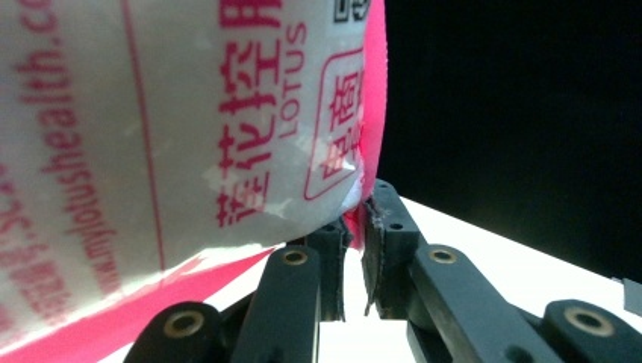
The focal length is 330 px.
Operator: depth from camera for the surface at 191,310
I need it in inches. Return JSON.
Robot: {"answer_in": 2}
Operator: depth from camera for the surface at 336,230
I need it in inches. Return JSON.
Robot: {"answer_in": 3}
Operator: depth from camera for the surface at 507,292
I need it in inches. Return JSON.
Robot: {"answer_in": 9}
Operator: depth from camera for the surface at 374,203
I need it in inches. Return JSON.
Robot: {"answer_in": 4}
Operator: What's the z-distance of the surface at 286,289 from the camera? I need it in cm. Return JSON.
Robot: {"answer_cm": 6}
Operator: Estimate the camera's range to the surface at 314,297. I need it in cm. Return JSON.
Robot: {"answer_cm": 6}
